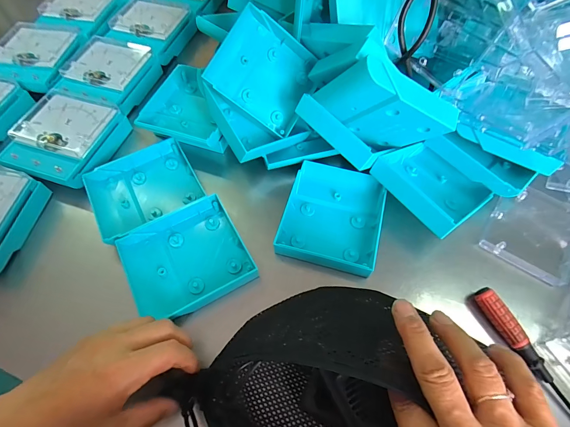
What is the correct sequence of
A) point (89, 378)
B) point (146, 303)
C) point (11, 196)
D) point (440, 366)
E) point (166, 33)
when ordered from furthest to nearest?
point (166, 33)
point (11, 196)
point (146, 303)
point (89, 378)
point (440, 366)

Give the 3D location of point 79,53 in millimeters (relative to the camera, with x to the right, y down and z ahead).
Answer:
(-293, -228, 458)

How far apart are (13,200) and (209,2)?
0.430 meters

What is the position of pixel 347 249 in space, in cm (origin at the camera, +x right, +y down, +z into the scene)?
(6.7, 3.9, 34.2)

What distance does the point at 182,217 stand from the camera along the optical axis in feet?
1.177

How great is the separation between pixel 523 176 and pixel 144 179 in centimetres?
44.5

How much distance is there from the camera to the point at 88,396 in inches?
8.14

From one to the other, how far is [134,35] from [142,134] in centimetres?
16.1

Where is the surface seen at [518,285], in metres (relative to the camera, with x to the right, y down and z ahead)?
(0.240, 0.075, 0.330)

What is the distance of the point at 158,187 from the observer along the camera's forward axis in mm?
386

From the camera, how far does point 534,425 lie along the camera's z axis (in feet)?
0.552

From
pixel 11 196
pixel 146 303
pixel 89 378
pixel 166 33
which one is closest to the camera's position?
pixel 89 378

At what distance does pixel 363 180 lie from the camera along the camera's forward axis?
1.218 ft

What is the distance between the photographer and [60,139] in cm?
38.2

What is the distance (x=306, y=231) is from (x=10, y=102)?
16.62 inches

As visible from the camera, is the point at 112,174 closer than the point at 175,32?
Yes

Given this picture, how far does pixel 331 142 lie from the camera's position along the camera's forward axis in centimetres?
34.8

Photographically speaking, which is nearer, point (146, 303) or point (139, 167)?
point (146, 303)

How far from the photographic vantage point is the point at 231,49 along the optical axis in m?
0.358

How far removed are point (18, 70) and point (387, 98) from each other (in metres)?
0.495

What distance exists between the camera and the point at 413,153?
394 mm

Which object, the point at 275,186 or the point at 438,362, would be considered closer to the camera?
the point at 438,362

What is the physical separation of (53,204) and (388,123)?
1.287ft
